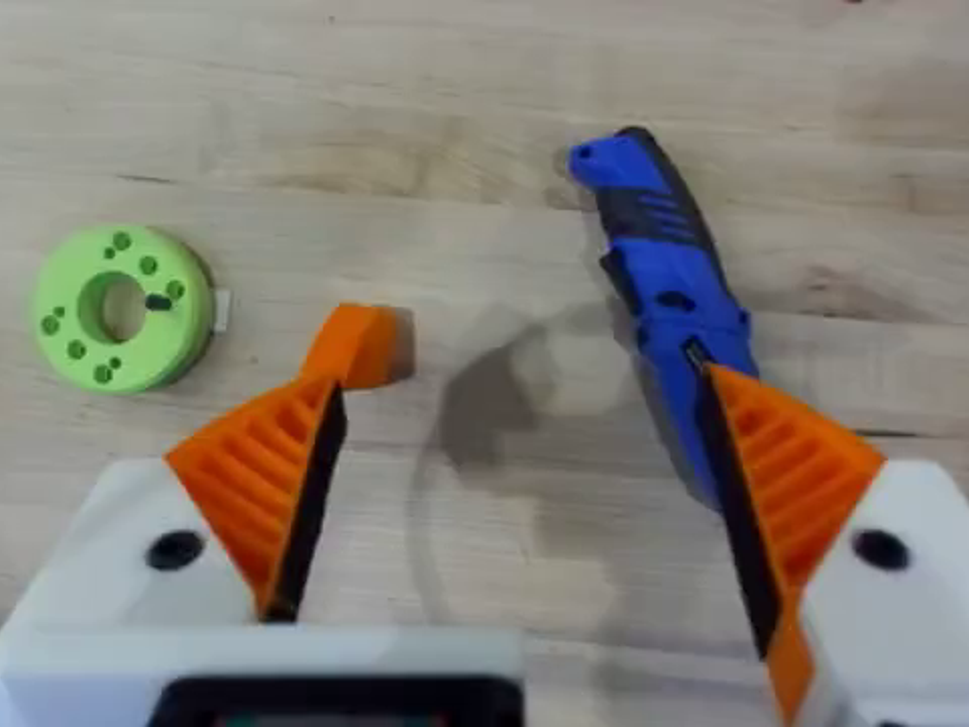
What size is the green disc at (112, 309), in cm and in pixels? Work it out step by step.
Physical size ~ 9.2 cm
Opposite edges: (33, 309), (212, 309)
Size in the image = 212 - 33 = 179 px
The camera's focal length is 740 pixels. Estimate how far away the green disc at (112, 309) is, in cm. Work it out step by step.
Distance from the camera = focal length * physical size / size in the image = 740 * 9.2 / 179 = 38.0 cm
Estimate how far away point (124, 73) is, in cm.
40.4
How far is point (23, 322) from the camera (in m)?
0.403
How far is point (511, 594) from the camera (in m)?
0.388
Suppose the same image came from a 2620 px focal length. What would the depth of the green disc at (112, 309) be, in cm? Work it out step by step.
Distance from the camera = focal length * physical size / size in the image = 2620 * 9.2 / 179 = 134.7 cm
